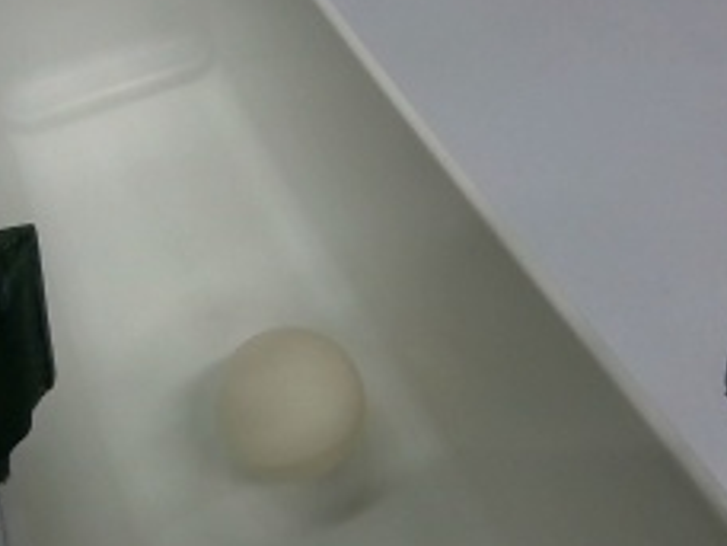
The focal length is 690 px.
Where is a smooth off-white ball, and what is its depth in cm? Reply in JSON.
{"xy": [285, 435], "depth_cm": 17.6}
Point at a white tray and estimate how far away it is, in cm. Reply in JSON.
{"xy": [167, 116], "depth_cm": 27.3}
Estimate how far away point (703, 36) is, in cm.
30.6
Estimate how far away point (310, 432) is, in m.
0.177
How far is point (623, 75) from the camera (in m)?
0.292
